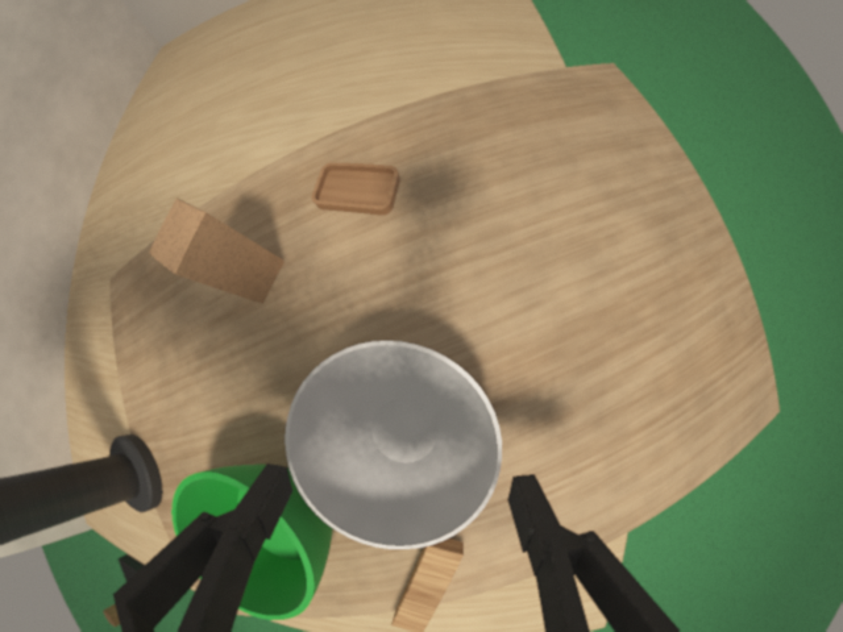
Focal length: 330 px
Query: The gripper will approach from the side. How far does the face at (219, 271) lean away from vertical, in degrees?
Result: 0
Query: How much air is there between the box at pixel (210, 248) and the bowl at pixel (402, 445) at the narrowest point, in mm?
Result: 92
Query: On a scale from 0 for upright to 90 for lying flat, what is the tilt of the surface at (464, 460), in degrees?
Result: 40
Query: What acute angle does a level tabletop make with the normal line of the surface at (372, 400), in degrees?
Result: 54
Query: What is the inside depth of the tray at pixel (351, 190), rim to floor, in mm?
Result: 8
